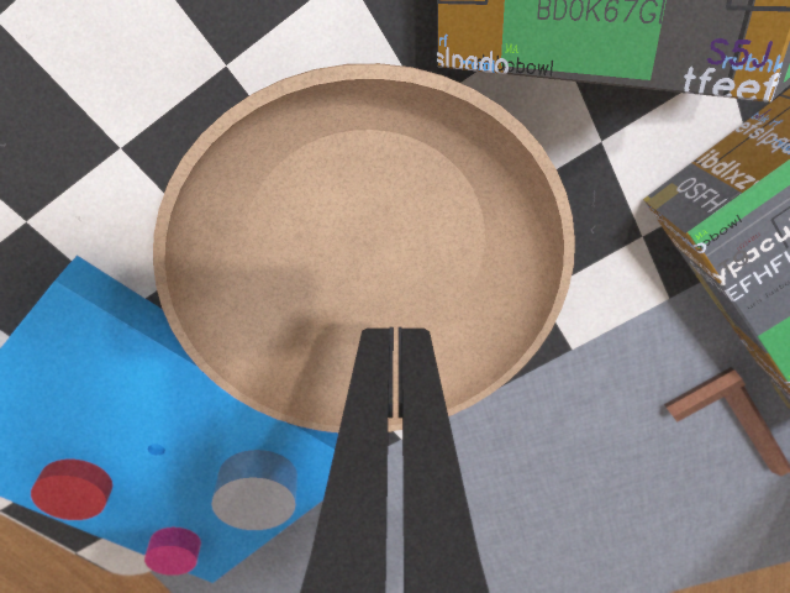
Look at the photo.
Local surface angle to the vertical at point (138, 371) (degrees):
90 deg
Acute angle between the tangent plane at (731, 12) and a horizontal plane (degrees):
46 deg
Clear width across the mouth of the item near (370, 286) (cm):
12 cm
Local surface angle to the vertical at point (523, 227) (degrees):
47 deg
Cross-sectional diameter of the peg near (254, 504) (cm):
3 cm
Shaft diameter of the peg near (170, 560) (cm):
2 cm
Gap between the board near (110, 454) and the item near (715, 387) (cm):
13 cm
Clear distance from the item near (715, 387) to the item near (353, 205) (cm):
9 cm
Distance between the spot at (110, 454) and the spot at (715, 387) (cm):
24 cm
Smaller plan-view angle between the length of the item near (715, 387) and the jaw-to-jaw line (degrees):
51 deg
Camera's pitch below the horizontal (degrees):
57 deg
